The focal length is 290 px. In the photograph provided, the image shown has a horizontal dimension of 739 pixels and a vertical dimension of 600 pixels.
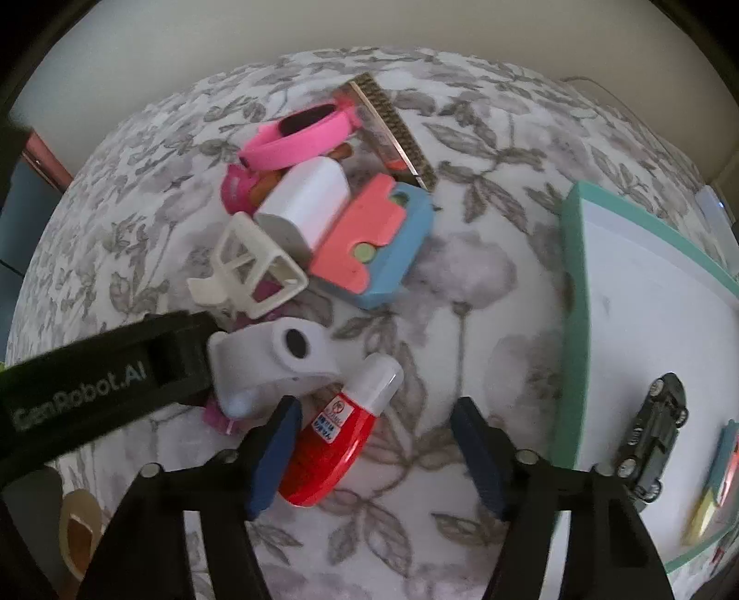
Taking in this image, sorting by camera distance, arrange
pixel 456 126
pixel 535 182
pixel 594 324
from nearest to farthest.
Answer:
pixel 594 324 → pixel 535 182 → pixel 456 126

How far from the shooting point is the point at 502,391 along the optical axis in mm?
121

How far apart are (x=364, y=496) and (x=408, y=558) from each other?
0.041 meters

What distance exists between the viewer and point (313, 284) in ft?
0.477

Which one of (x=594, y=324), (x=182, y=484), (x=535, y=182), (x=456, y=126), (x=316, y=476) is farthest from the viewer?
(x=456, y=126)

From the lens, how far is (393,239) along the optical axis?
0.129 m

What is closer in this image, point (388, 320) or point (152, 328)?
point (152, 328)

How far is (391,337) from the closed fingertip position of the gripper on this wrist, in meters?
0.032

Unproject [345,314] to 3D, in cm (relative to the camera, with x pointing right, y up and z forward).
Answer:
(-1.4, 0.5, 13.9)

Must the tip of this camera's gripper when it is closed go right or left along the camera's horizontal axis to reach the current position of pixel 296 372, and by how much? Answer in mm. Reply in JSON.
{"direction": "left", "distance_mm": 24}

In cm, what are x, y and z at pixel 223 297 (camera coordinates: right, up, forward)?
(-7.2, 1.3, 12.1)

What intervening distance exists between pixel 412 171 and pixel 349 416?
12.6cm

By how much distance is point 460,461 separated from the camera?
0.114 meters

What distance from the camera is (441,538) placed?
0.103 m

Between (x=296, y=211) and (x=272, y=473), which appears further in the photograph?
(x=296, y=211)

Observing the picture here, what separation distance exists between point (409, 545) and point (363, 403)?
76 millimetres

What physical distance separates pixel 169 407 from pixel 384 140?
7.56 inches

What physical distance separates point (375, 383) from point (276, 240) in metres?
0.081

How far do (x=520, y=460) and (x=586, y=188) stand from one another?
0.153 m

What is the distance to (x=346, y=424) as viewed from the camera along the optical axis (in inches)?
4.13

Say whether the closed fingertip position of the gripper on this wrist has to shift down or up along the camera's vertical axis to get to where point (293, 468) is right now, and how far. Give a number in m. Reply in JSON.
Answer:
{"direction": "down", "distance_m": 0.022}

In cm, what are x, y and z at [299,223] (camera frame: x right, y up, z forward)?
(-3.2, 4.4, 11.4)

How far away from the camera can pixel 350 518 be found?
11.0cm

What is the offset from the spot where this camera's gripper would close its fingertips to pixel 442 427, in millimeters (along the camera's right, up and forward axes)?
(29, -9, -10)

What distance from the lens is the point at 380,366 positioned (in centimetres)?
11.6

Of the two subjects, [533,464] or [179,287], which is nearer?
[533,464]

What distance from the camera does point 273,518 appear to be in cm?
11.1
